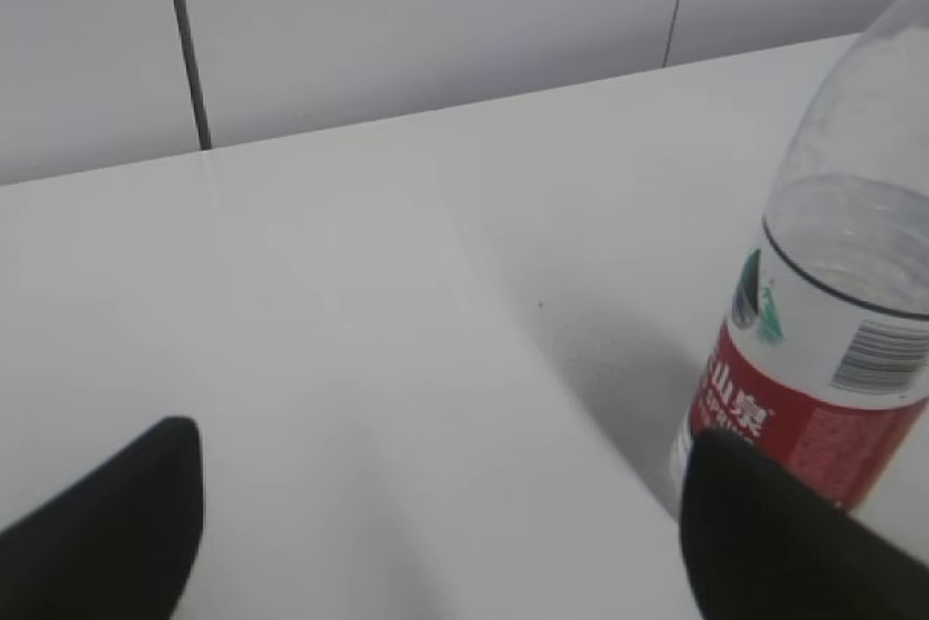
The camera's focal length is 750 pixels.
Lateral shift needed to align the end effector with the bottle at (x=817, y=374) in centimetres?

right 10.3 centimetres

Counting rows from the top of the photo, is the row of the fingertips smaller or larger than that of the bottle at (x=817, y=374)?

larger

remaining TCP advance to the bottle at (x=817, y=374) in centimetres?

about 8.9 centimetres

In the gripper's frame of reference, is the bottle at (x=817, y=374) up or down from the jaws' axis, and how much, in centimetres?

down 3.2 centimetres

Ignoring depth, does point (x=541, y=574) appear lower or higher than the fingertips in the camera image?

lower

